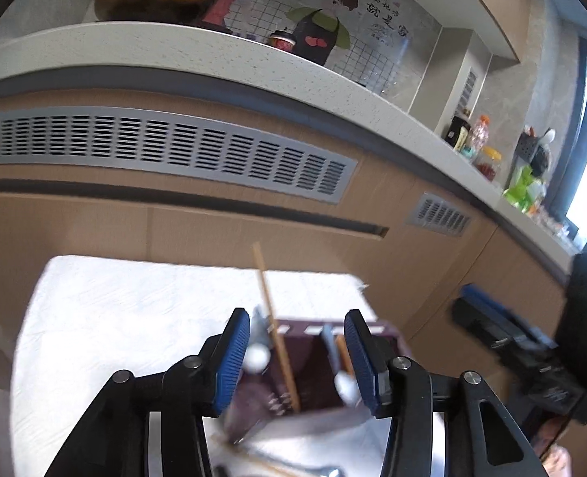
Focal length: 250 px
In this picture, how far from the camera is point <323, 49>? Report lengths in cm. 71.3 cm.
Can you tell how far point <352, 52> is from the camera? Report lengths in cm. 74.2 cm.
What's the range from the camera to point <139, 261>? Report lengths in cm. 34.3 cm.
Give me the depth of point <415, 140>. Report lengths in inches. 14.1 in.
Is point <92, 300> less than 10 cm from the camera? No.
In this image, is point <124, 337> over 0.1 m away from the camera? Yes.
